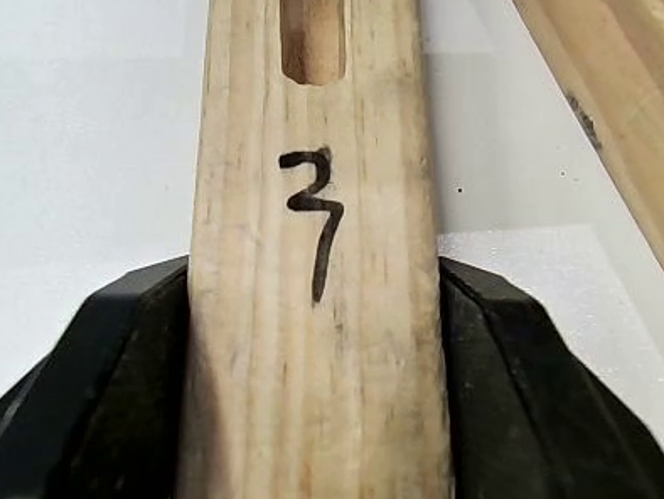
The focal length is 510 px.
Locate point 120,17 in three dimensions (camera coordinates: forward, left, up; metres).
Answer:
(0.131, 0.055, 0.060)

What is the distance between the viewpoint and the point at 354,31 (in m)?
0.097

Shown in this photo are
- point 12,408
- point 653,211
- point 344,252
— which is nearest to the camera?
point 12,408

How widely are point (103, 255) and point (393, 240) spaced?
6.8 centimetres

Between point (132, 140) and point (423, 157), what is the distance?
72mm

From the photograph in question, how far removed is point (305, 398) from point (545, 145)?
8.8 centimetres

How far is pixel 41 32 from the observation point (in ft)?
0.421

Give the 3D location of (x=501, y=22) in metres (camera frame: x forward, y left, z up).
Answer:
(0.136, -0.046, 0.061)

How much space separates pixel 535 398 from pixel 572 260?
66 mm

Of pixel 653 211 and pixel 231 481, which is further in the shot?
pixel 653 211

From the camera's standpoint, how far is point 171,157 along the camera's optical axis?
0.120m

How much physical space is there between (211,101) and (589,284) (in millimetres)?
89

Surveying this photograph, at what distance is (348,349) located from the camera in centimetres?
7.8

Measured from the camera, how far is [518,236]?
11.7 centimetres

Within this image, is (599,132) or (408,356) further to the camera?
(599,132)

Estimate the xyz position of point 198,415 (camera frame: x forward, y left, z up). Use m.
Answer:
(0.076, 0.020, -0.024)

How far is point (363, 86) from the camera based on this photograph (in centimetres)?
9.3

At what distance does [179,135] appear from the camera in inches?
4.81

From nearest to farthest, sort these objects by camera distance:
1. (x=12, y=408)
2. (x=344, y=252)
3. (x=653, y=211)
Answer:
(x=12, y=408) → (x=344, y=252) → (x=653, y=211)

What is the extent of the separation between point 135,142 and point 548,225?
0.099m

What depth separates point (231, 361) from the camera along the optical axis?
3.07 inches

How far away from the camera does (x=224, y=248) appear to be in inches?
3.31

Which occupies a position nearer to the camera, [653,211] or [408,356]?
[408,356]
